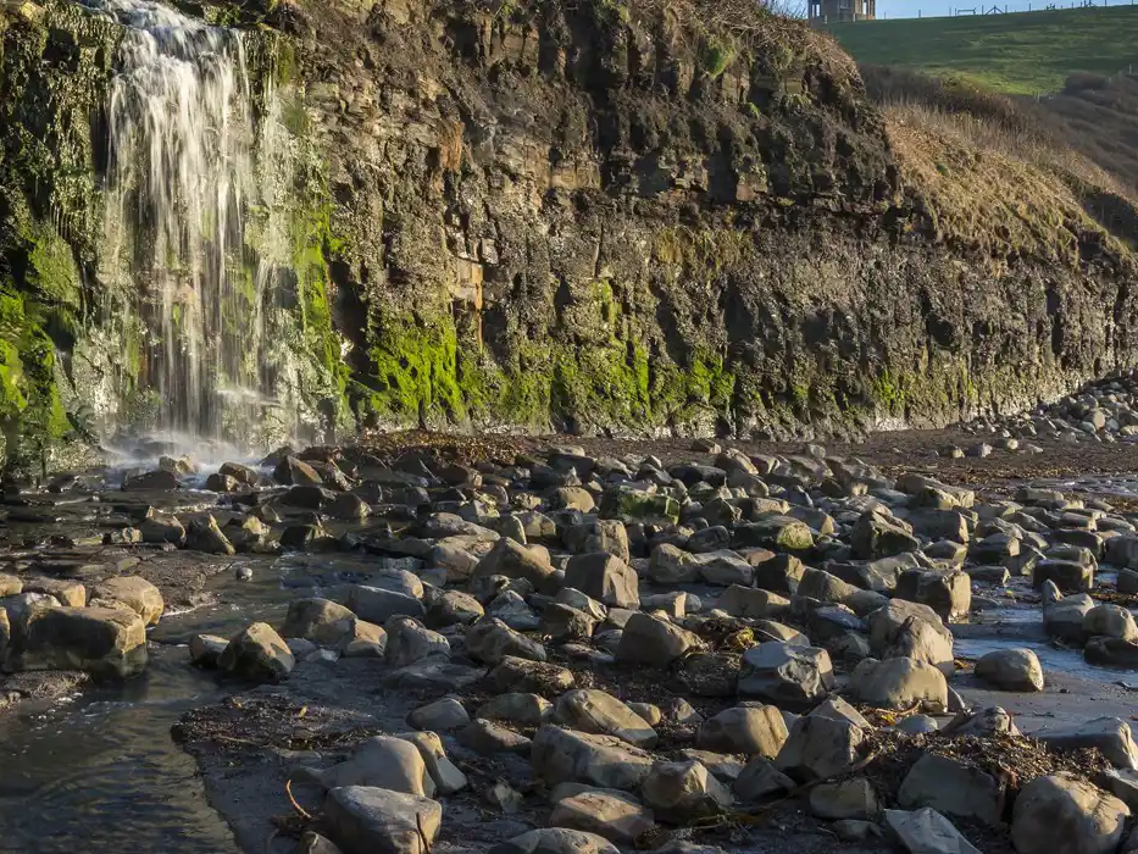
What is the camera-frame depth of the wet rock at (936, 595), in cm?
663.7
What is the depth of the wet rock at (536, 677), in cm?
460.5
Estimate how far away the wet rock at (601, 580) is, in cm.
621.9
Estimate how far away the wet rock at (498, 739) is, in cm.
402.7
